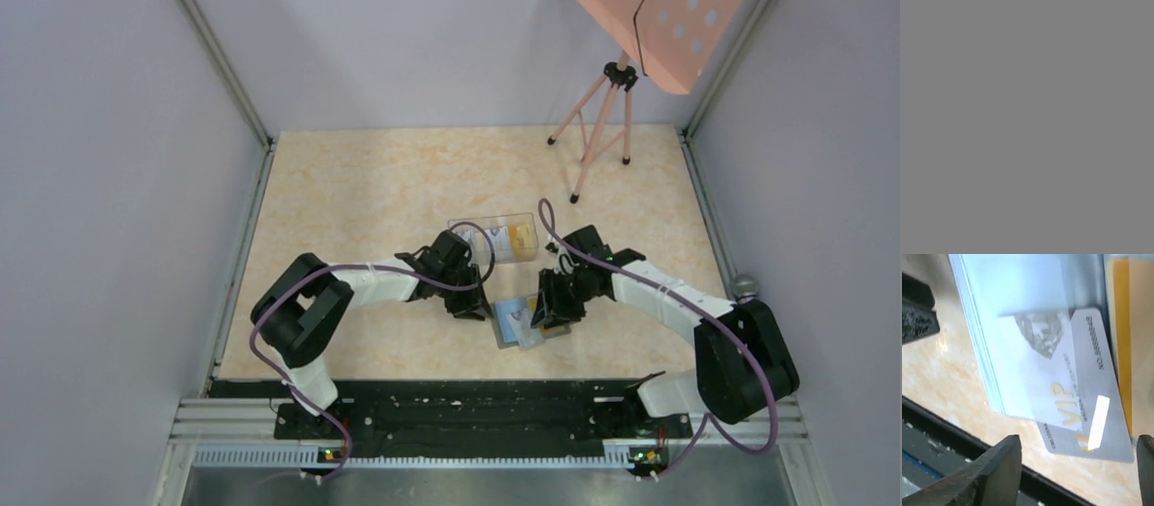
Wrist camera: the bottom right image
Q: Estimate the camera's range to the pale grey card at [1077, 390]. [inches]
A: About 6.6 inches.
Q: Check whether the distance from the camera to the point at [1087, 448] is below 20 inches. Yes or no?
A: Yes.
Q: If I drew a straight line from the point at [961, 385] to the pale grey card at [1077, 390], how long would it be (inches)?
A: About 4.3 inches.
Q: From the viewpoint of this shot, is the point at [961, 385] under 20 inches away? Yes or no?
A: Yes.
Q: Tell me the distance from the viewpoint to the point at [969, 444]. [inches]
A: About 12.3 inches.
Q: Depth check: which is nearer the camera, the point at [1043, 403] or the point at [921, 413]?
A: The point at [1043, 403].
